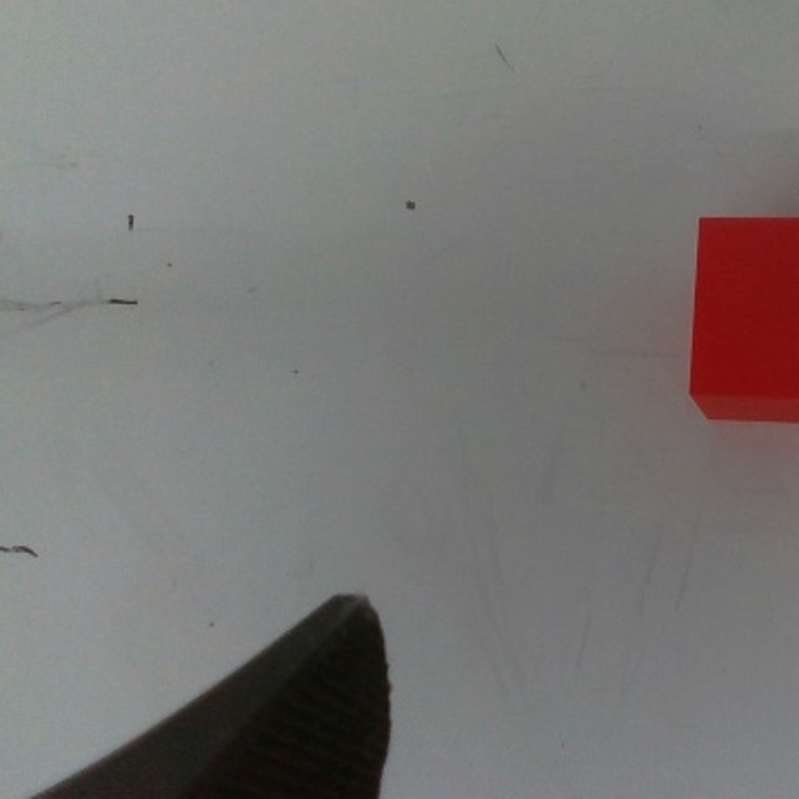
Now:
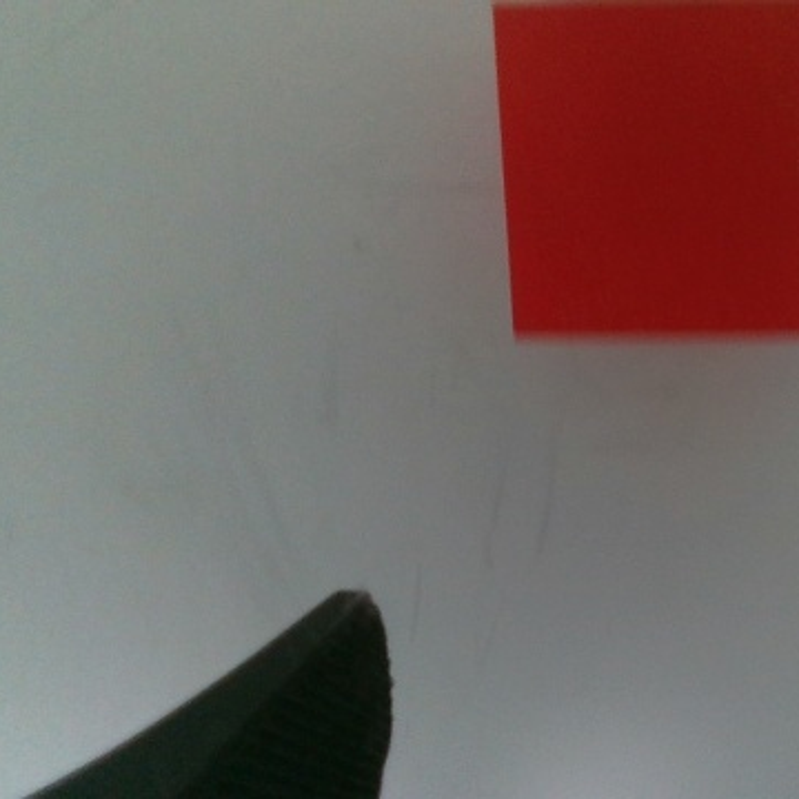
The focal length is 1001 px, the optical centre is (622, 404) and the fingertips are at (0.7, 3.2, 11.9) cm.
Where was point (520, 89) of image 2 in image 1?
[708, 261]
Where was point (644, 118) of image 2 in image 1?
[777, 278]
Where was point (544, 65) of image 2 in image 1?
[724, 250]
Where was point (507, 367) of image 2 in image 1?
[670, 469]
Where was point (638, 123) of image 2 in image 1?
[773, 280]
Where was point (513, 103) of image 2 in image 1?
[703, 268]
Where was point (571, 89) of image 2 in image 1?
[737, 262]
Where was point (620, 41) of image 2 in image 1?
[767, 238]
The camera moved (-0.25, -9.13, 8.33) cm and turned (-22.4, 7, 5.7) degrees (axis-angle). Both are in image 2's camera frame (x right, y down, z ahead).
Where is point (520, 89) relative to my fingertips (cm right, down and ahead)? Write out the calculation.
In image 1: (708, 261)
Lens distortion: small
Without the rotation = (708, 261) rotated by (22.4, -7, -5.7) degrees = (549, -188)
Disparity in y = -188 - 89 = -277 px
Pixels from centre = -188 - 404 = -592 px
Depth = (focal length · move down - pixels from centre · move ahead) / disparity = (1001 · (-9.13) - (-592) · 8.33) / (-277) = (-9139.13 - (-4931.36)) / (-277) = -4207.77 / (-277) = 15.2 cm
Right of the camera = (x - centre x) · depth / focal length = (520 - 622) · 15.2 / 1001 = -1.5 cm
Down from the camera = (y - centre y) · depth / focal length = (89 - 404) · 15.2 / 1001 = -4.8 cm
From the fingertips = (right, down, depth) - fingertips = (-1.5, -4.8, 15.2) - (0.7, 3.2, 11.9) = (-2.2, -8.0, 3.3) cm
If I closed now, would that point be between the fingertips? no
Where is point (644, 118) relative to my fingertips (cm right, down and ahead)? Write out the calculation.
In image 1: (777, 278)
Lens distortion: small
Without the rotation = (777, 278) rotated by (22.4, -7, -5.7) degrees = (629, -171)
Disparity in y = -171 - 118 = -289 px
Pixels from centre = -171 - 404 = -575 px
Depth = (focal length · move down - pixels from centre · move ahead) / disparity = (1001 · (-9.13) - (-575) · 8.33) / (-289) = (-9139.13 - (-4789.75)) / (-289) = -4349.38 / (-289) = 15.0 cm
Right of the camera = (x - centre x) · depth / focal length = (644 - 622) · 15.0 / 1001 = 0.3 cm
Down from the camera = (y - centre y) · depth / focal length = (118 - 404) · 15.0 / 1001 = -4.3 cm
From the fingertips = (right, down, depth) - fingertips = (0.3, -4.3, 15.0) - (0.7, 3.2, 11.9) = (-0.4, -7.5, 3.1) cm
If I closed now, would that point be between the fingertips? no
